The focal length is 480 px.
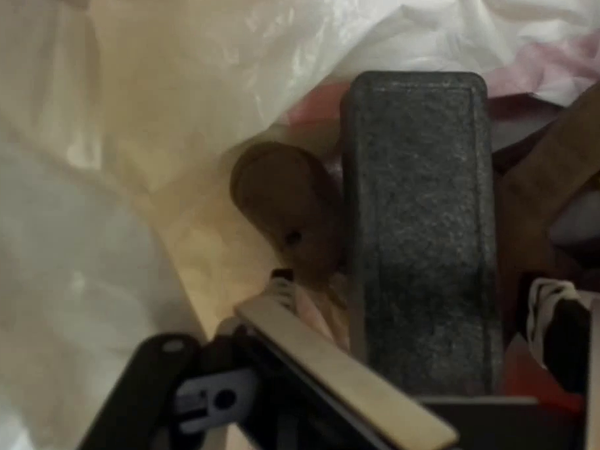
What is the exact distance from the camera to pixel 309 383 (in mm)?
90

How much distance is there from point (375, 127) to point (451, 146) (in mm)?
25

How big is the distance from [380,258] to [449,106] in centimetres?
5.4

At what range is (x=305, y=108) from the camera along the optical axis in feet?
0.594

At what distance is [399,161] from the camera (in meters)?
0.151

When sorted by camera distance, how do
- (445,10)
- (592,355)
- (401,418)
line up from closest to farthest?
(401,418), (592,355), (445,10)

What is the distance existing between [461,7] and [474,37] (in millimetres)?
12

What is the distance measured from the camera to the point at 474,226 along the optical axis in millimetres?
149

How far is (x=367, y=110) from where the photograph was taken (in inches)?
5.97

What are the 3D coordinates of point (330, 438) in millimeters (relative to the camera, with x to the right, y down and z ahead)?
(5, 38, 86)

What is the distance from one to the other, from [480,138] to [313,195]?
0.060 metres

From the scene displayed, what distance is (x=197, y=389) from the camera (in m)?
0.106

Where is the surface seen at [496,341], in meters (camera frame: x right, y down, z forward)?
(0.061, 0.036, 0.146)

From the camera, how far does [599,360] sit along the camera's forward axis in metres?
0.097

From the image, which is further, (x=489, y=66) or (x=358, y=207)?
(x=489, y=66)

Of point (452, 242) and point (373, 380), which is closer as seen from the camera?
point (373, 380)

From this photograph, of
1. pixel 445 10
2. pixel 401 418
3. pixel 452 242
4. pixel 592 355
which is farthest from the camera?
pixel 445 10

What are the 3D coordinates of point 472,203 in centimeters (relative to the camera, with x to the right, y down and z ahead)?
(5.5, -0.7, 15.0)

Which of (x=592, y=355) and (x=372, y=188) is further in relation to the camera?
(x=372, y=188)

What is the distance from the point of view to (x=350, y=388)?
0.287 feet

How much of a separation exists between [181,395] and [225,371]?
0.015 meters

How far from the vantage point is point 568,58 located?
18.4 centimetres

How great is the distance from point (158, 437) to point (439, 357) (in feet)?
0.297
